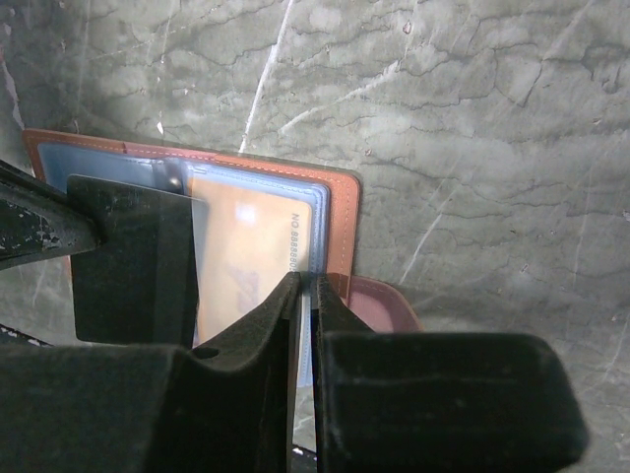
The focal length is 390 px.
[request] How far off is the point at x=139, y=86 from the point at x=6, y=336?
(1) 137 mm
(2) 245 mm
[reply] 2
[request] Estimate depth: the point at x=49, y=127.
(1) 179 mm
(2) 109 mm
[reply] 1
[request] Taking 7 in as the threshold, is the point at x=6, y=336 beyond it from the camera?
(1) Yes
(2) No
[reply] 1
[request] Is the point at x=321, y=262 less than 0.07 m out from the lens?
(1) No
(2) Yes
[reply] 1
